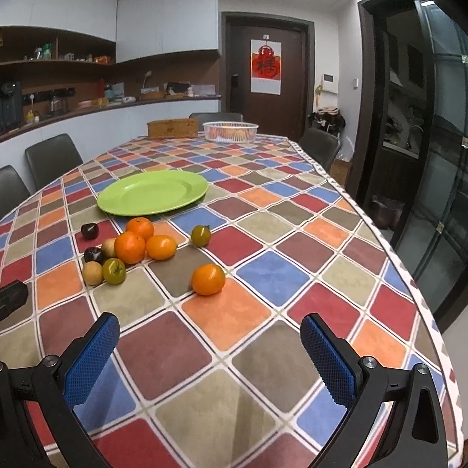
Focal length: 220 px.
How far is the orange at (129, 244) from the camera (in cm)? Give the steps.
Actual size ≈ 3.8 cm
Endpoints: (127, 264), (131, 232)
Size in the image = √((131 - 127)² + (264 - 232)²) = 32 px
Depth = focal length × actual size / size in the image = 220 × 3.8 / 32 = 26.1 cm
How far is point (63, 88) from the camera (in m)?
1.238
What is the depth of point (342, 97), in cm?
154.4
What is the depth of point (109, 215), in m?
0.369
